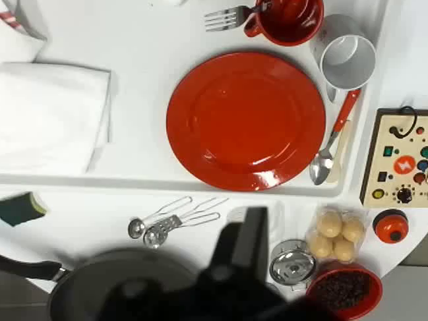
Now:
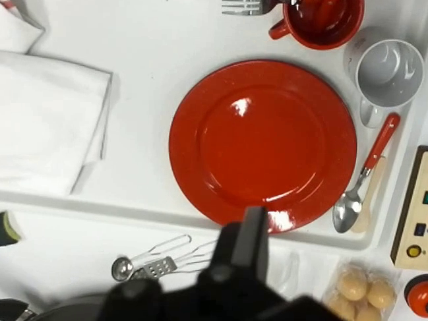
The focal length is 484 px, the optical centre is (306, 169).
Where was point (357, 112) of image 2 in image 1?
[324, 89]
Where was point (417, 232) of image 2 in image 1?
[380, 179]
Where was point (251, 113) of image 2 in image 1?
[234, 95]
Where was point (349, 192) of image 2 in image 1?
[322, 151]
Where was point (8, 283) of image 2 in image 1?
[41, 248]
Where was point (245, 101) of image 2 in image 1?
[228, 87]
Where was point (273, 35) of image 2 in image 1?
[248, 34]
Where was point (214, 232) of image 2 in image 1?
[211, 194]
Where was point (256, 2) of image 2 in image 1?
[233, 17]
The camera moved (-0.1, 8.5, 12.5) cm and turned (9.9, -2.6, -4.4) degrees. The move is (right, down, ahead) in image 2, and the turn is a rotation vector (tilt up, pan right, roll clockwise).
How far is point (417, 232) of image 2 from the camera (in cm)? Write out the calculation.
In image 1: (380, 179)
Lens distortion: small
Corrected for the turn = (380, 179) rotated by (-9.9, 2.6, 4.4) degrees = (400, 271)
Shift in y = 271 - 232 = 39 px
Pixels from centre = 271 - 169 = 102 px
Depth = (focal length * move down - pixels from centre * move ahead) / shift = (484 * 8.5 - 102 * 12.5) / 39 = (4114 - 1275) / 39 = 2839 / 39 = 72.8 cm
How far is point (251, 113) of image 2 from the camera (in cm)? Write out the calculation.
In image 1: (234, 95)
Lens distortion: small
Corrected for the turn = (234, 95) rotated by (-9.9, 2.6, 4.4) degrees = (260, 175)
Shift in y = 175 - 113 = 62 px
Pixels from centre = 175 - 169 = 6 px
Depth = (focal length * move down - pixels from centre * move ahead) / shift = (484 * 8.5 - 6 * 12.5) / 62 = (4114 - 75) / 62 = 4039 / 62 = 65.1 cm
